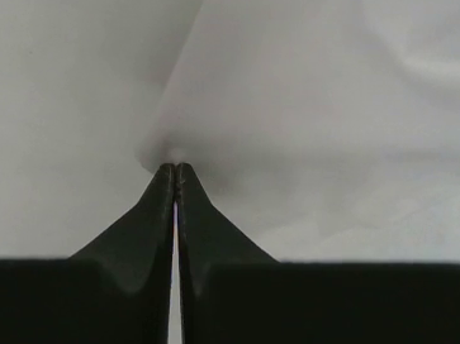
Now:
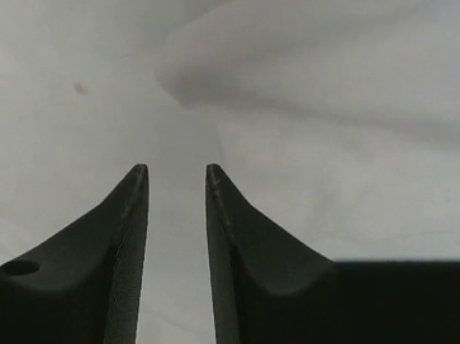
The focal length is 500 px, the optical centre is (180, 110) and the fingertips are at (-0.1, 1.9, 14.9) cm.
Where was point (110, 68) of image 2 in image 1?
[17, 68]
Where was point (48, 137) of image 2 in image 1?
out of view
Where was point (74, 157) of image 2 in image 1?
out of view
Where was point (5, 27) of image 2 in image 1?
out of view
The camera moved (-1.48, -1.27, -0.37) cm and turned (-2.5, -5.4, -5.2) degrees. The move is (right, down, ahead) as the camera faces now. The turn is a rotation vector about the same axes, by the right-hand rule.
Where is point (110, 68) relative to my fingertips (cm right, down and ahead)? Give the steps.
Same point in image 1: (17, 68)
Lens distortion: small
Corrected for the turn = (17, 68) rotated by (2.5, 5.4, 5.2) degrees = (72, 35)
Shift in x = 72 − 110 = -38 px
Pixels from centre = 72 − 180 = -108 px
Depth = (focal length × move right − pixels from centre × move ahead) / shift = (500 × (-1.48) − (-108) × (-0.37)) / (-38) = (-740 − 39.96) / (-38) = -779.96 / (-38) = 20.5 cm
Right of the camera = (x − centre x) × depth / focal length = (110 − 180) × 20.5 / 500 = -2.9 cm
Down from the camera = (y − centre y) × depth / focal length = (68 − 110) × 20.5 / 500 = -1.7 cm
Offset = (right, down, depth) − fingertips = (-2.9, -1.7, 20.5) − (-0.1, 1.9, 14.9) = (-2.8, -3.6, 5.6) cm
Between the fingers? no
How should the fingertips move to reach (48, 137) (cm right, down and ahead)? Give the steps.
Same point in image 1: out of view, so can't triangulate
Depth by eye ≈ 22.5 cm
Right of the camera = (x − centre x) × depth / focal length = (48 − 180) × 22.5 / 500 = -5.9 cm
Down from the camera = (y − centre y) × depth / focal length = (137 − 110) × 22.5 / 500 = 1.2 cm
Offset = (right, down, depth) − fingertips = (-5.9, 1.2, 22.5) − (-0.1, 1.9, 14.9) = (-5.8, -0.7, 7.6) cm
Between the fingers? no
